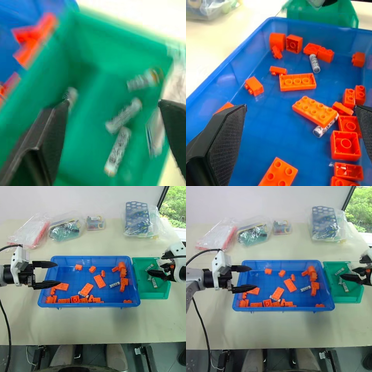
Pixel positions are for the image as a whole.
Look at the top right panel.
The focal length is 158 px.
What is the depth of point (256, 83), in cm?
24.9
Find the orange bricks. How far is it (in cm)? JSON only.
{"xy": [298, 81], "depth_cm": 26.0}
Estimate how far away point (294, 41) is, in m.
0.311
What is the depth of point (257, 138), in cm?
20.4
